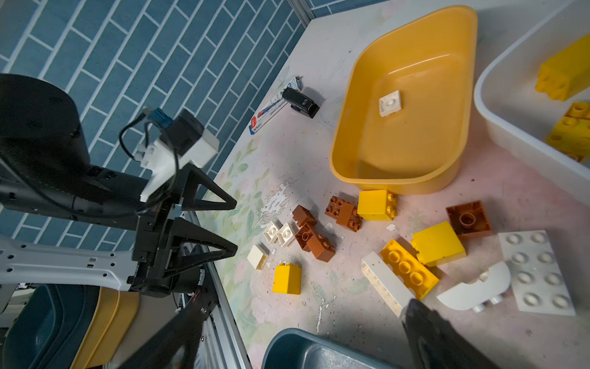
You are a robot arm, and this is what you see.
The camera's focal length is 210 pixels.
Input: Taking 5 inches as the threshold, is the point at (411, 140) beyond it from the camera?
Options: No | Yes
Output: Yes
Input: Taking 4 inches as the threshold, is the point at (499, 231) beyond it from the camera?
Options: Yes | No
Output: Yes
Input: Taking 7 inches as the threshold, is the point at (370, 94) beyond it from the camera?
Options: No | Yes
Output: Yes
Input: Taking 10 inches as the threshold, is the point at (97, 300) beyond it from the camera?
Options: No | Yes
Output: Yes
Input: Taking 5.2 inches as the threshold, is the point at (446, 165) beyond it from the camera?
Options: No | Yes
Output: Yes
